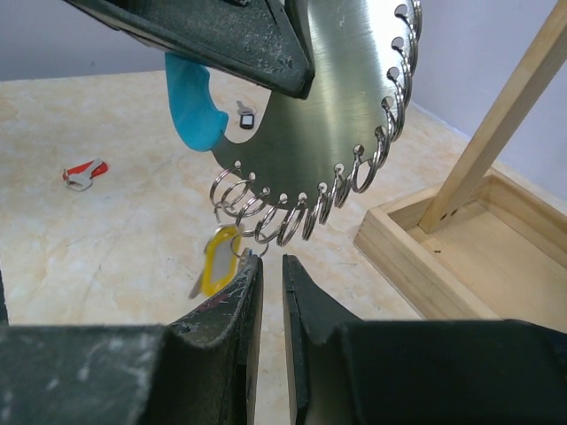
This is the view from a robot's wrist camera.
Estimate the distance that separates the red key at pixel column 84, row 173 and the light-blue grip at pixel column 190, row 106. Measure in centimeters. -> 29.5 cm.
